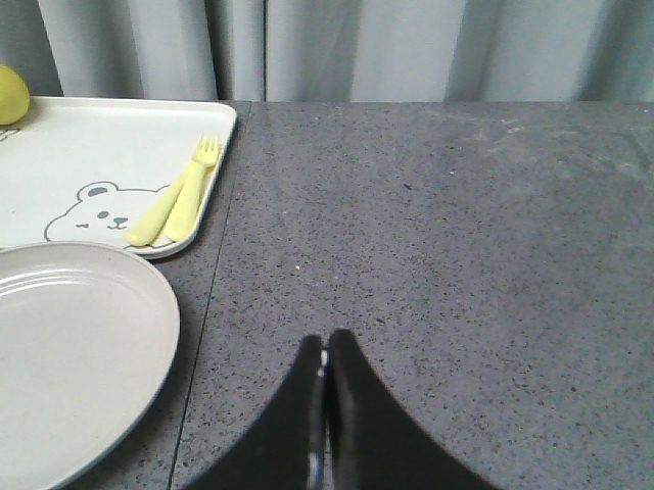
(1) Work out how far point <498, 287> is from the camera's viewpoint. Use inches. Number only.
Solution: 15.4
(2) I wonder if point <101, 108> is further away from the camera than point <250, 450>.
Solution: yes
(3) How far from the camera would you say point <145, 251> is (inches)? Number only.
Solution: 15.7
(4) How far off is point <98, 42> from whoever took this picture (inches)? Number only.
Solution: 24.2
